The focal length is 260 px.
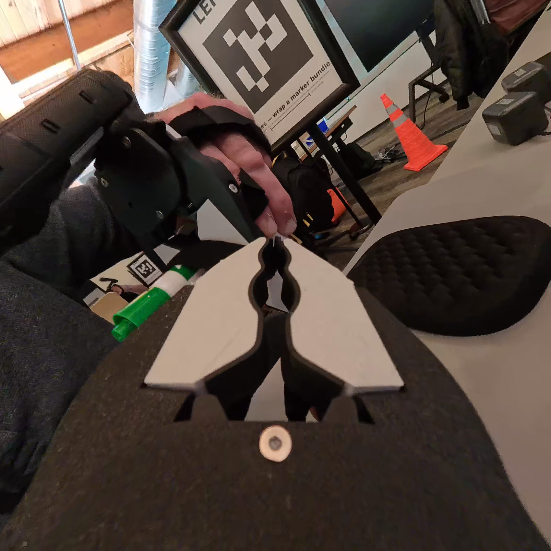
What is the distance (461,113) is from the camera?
259.9cm

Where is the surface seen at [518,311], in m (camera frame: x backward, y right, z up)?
(-0.175, 0.160, -0.022)

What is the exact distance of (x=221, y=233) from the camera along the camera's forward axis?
0.155 m

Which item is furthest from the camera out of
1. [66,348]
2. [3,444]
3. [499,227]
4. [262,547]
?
[66,348]

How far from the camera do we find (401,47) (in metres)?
3.657

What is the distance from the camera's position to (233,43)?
47.0 centimetres

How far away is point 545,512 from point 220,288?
167 millimetres

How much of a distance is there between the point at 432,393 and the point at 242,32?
0.631 meters

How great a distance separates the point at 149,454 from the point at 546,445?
0.180 meters

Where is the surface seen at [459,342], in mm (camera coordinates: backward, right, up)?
(-195, 134, -47)

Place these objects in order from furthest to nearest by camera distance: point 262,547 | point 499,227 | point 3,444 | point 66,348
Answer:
1. point 66,348
2. point 3,444
3. point 499,227
4. point 262,547

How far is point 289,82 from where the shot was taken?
49.6cm

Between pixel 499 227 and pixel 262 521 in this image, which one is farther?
pixel 499 227

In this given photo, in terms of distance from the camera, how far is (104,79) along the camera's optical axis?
0.445 feet

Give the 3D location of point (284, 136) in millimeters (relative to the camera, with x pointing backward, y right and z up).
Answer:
(-545, 18, 302)

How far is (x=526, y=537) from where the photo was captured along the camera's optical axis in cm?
4.5

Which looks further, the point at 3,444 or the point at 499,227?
the point at 3,444

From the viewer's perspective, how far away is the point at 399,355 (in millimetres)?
72

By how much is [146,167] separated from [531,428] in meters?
0.245

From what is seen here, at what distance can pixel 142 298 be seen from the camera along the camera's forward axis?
13.0 centimetres

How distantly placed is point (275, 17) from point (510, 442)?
641 mm

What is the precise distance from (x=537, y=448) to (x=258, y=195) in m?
0.196

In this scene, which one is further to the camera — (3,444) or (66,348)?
(66,348)
